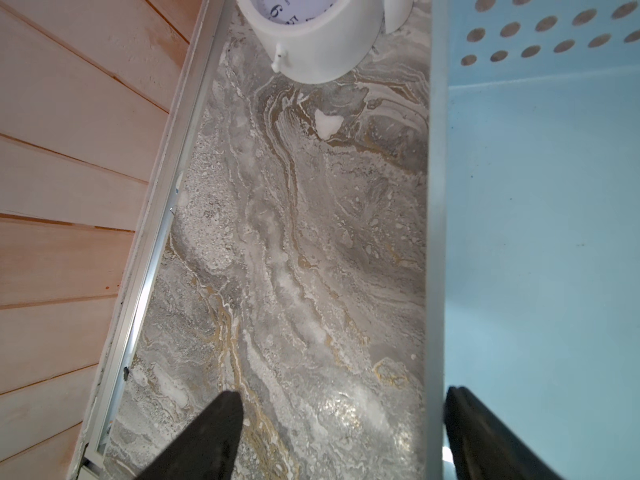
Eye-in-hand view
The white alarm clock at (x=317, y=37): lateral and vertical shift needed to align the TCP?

Move 1.5 cm left and 11.8 cm up.

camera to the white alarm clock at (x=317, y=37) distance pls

Depth: 15.2 cm.

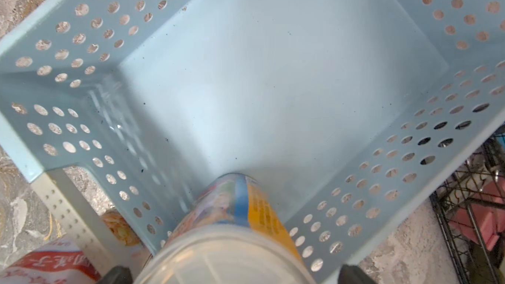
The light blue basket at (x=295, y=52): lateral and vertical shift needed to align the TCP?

Move 4.8 cm right and 5.2 cm up.

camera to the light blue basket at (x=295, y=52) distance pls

Depth: 21.8 cm.

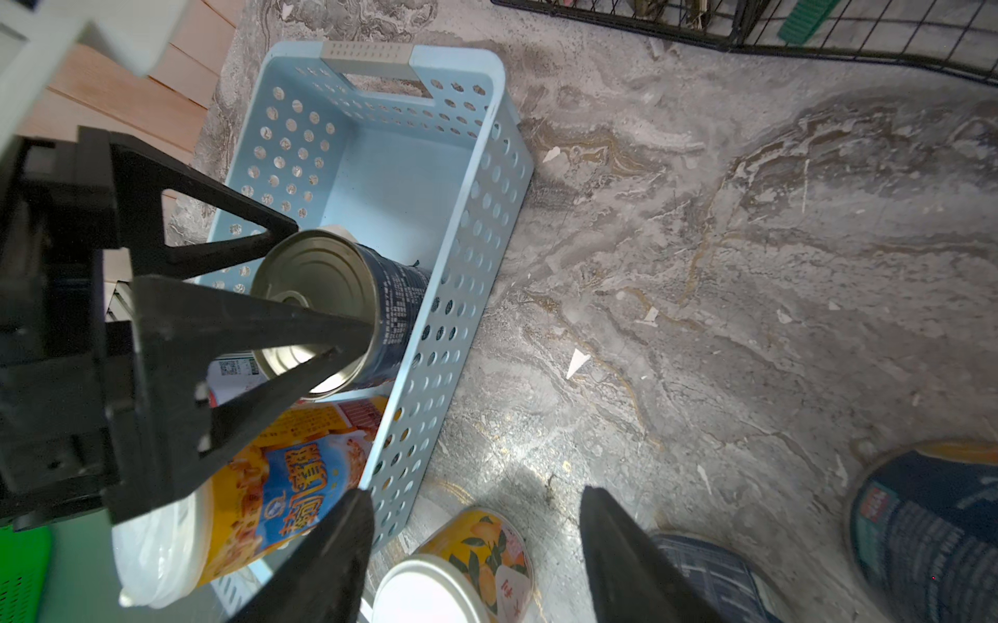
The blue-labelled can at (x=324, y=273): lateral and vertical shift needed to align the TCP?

Move 7.5 cm left and 2.7 cm up.

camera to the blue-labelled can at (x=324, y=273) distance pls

Depth: 16.7 cm.

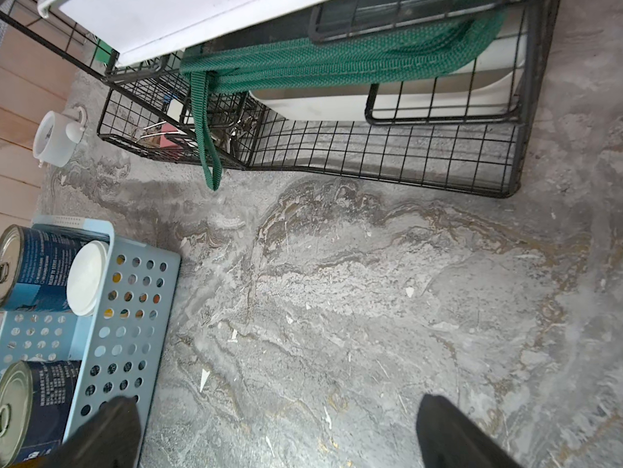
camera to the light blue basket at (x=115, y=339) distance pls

Depth: 30.2 cm.

